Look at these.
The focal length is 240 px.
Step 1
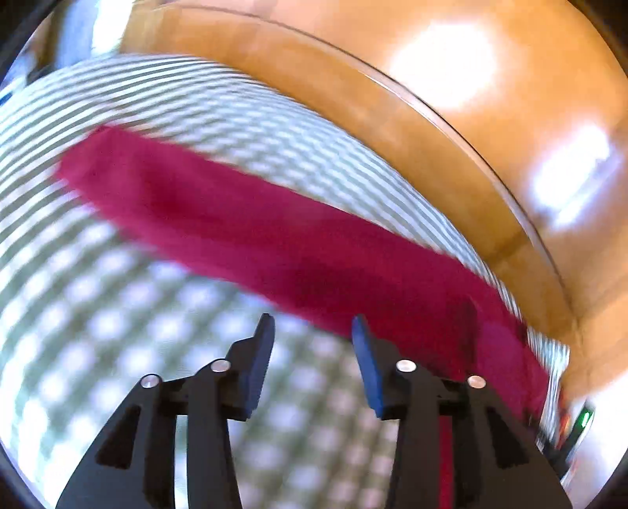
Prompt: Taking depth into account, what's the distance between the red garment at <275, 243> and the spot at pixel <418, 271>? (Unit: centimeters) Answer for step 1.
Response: 16.1 centimetres

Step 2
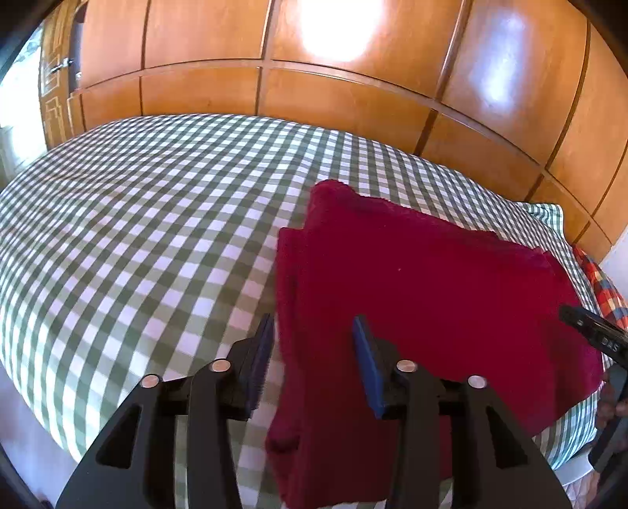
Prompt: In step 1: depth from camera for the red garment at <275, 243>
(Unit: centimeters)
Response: 18.7 centimetres

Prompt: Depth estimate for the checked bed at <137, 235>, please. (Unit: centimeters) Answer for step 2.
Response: 18.3 centimetres

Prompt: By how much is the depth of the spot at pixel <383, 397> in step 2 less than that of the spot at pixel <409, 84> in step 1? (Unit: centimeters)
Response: 26.0 centimetres

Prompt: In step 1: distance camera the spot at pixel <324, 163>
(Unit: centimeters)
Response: 28.3 centimetres

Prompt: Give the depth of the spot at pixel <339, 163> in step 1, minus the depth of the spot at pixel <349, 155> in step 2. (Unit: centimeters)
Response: -7.4 centimetres

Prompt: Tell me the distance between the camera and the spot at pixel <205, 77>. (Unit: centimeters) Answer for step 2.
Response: 39.1 centimetres

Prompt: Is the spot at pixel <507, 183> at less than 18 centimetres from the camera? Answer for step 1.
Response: No

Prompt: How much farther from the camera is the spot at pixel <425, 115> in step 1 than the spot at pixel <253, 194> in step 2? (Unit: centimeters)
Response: 10.2 centimetres

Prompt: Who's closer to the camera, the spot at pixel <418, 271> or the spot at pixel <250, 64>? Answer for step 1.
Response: The spot at pixel <418, 271>

